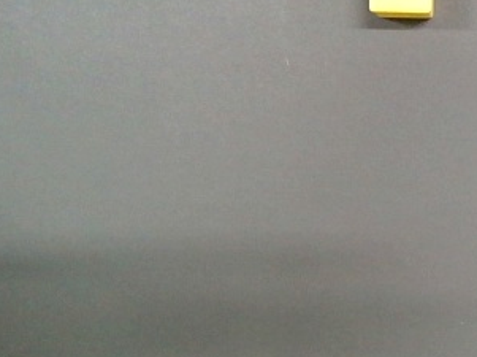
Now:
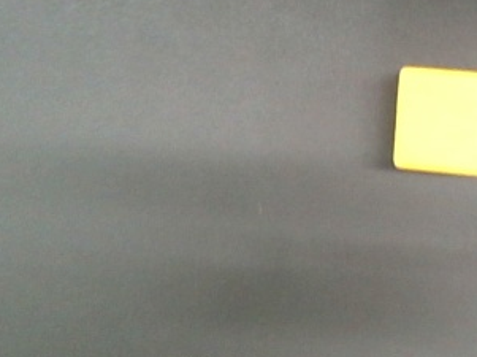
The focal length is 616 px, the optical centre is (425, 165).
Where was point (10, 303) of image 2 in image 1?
[126, 140]
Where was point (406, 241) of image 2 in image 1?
[385, 77]
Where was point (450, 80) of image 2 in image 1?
out of view
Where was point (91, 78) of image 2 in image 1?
out of view
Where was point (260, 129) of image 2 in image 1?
[286, 8]
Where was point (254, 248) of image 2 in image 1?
[285, 89]
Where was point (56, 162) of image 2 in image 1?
[154, 40]
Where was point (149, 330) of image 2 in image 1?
[218, 151]
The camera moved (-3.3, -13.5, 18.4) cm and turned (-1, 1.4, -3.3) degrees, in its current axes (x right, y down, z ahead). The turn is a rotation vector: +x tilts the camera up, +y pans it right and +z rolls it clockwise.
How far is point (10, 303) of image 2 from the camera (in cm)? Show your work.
In image 1: (126, 140)
Lens distortion: too large to triangulate
Estimated depth ~ 37.4 cm
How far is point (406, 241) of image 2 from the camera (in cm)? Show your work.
In image 1: (385, 77)
Lens distortion: small
Corrected for the turn = (385, 77) rotated by (1, -1.4, 3.3) degrees = (375, 63)
Parallax in y = 63 - 241 = -178 px
Pixels from centre = 63 - 165 = -102 px
Depth = (focal length * move down - pixels from centre * move ahead) / parallax = (616 * (-13.5) - (-102) * 18.4) / (-178) = (-8316 - (-1876.8)) / (-178) = -6439.2 / (-178) = 36.2 cm
